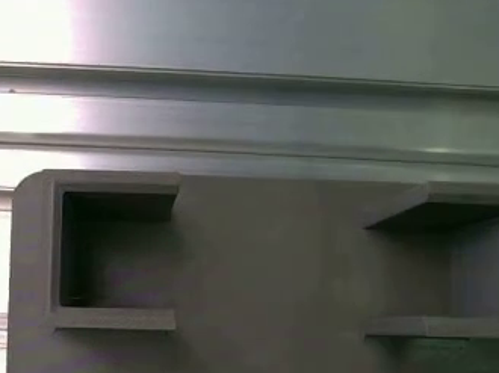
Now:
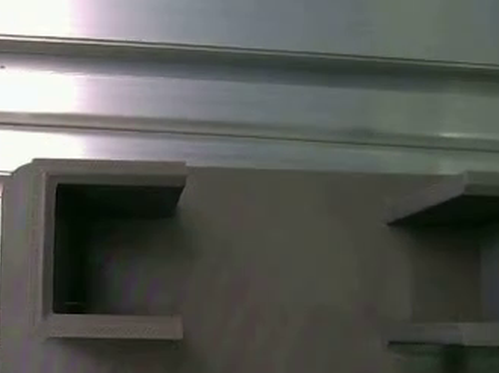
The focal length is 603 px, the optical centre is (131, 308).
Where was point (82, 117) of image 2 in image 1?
[88, 136]
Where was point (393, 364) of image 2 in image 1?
[372, 359]
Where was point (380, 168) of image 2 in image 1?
[358, 179]
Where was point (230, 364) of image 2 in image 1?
[223, 360]
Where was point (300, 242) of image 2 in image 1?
[285, 248]
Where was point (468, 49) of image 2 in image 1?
[437, 69]
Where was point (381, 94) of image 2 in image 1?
[359, 112]
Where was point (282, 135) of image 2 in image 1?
[268, 150]
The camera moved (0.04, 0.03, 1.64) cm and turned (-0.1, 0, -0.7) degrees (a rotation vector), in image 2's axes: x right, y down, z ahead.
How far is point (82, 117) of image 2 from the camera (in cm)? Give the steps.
Same point in image 1: (88, 136)
Lens distortion: small
Corrected for the turn = (88, 136) rotated by (0.1, 0, 0.7) degrees = (90, 134)
Disparity in y = 134 - 117 = 17 px
Pixels from centre = 134 - 308 = -174 px
Depth = (focal length * move down - pixels from centre * move ahead) / disparity = (603 * 0.03 - (-174) * 1.64) / 17 = (18.09 - (-285.36)) / 17 = 303.45 / 17 = 17.8 cm
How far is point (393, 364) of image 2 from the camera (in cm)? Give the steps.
Same point in image 1: (372, 359)
Lens distortion: small
Corrected for the turn = (372, 359) rotated by (0.1, 0, 0.7) degrees = (371, 361)
Disparity in x = 371 - 393 = -22 px
Pixels from centre = 371 - 131 = 240 px
Depth = (focal length * move right - pixels from centre * move ahead) / disparity = (603 * 0.04 - 240 * 1.64) / (-22) = (24.12 - 393.6) / (-22) = -369.48 / (-22) = 16.8 cm
